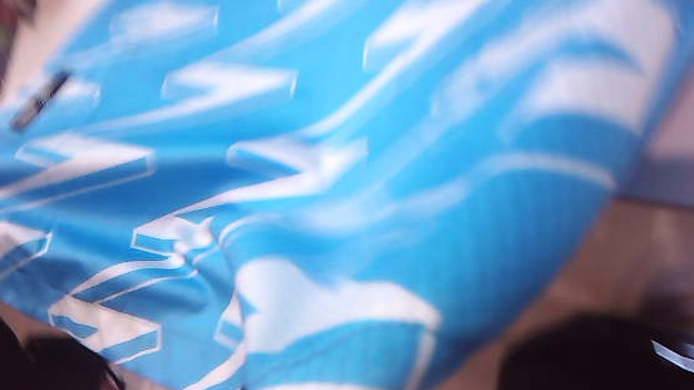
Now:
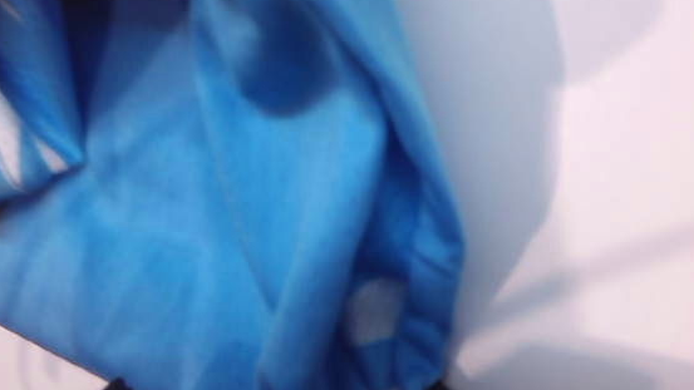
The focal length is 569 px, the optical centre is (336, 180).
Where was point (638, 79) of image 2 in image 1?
out of view
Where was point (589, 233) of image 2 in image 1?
out of view
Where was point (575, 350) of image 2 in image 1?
out of view
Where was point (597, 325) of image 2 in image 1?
out of view
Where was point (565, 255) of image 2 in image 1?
out of view
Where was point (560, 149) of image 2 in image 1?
out of view
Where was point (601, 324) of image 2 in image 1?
out of view
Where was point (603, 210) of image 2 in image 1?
out of view
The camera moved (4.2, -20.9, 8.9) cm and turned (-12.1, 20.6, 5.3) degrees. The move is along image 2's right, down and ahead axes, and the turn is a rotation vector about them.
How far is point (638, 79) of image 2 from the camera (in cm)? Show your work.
Same point in image 1: out of view, so can't triangulate
Depth by eye ≈ 8.4 cm
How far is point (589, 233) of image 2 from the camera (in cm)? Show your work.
Same point in image 1: out of view, so can't triangulate
Depth by eye ≈ 8.9 cm
